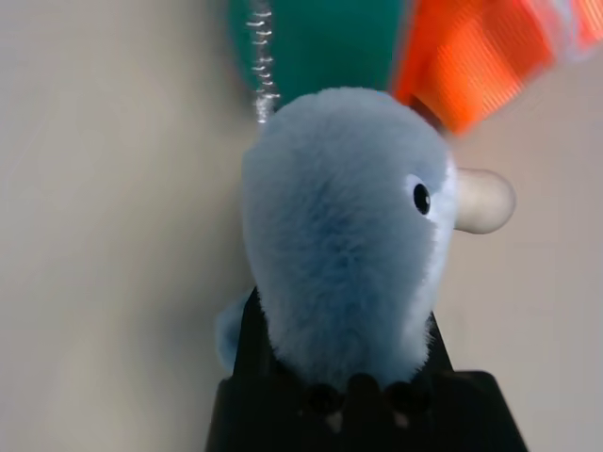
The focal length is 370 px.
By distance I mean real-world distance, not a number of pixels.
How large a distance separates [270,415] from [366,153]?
0.167 feet

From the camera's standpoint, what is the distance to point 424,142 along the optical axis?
78 millimetres

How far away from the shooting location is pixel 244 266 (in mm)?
142

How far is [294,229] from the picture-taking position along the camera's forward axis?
73mm

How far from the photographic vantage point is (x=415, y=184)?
7.4 cm

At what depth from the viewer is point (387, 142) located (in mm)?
75

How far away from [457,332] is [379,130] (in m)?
0.091

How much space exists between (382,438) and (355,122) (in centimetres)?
5.8

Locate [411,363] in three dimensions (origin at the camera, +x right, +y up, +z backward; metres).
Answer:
(0.020, -0.025, -0.069)

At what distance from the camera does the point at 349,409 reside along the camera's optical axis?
6.1cm

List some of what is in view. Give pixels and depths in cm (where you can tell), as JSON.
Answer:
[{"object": "short spring chain", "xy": [259, 56]}, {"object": "grey-and-white plush charm", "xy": [343, 235], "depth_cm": 7.1}]

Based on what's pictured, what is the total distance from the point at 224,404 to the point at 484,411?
0.140 feet

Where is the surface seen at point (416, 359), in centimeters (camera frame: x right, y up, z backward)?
(2.2, -2.5, -7.0)

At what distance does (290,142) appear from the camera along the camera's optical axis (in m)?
0.078

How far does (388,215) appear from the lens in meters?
0.070
